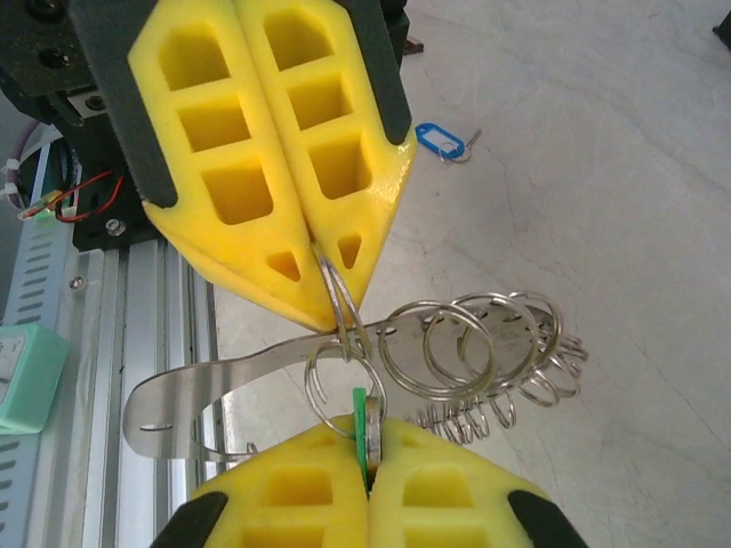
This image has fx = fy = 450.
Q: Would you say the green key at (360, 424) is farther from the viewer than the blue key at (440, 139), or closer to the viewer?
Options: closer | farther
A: closer
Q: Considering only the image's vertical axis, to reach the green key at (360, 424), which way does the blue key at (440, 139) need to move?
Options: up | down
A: down
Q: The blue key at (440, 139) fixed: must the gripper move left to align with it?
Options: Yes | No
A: No
